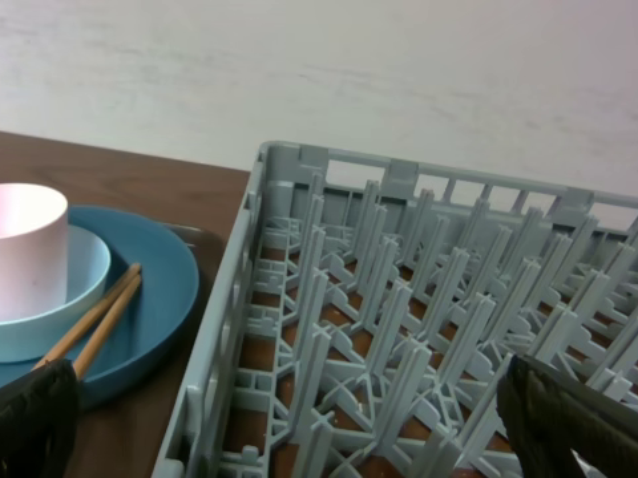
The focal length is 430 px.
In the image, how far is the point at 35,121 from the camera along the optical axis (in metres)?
0.58

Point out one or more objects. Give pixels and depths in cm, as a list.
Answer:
- cup (0,246): 23.3 cm

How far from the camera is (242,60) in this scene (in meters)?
0.54

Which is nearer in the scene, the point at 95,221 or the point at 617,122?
the point at 95,221

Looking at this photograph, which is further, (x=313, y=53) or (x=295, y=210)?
(x=313, y=53)

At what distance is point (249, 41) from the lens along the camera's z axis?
53.2 centimetres

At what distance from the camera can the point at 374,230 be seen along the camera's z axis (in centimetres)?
40.6

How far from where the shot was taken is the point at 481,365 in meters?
0.33

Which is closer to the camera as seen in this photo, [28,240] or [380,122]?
[28,240]

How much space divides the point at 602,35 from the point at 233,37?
44.3 centimetres

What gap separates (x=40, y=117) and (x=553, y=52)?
0.68m

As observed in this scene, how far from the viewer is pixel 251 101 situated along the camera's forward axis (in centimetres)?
57.0

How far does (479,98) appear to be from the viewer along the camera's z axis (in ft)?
1.88

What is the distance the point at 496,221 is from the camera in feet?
1.42

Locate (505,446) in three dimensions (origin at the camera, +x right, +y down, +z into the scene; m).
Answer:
(0.119, 0.133, 0.286)

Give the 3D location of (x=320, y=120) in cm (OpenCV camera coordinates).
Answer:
(0.1, -16.1, 58.4)

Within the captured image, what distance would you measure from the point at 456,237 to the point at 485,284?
0.06 m

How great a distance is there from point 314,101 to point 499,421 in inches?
17.26
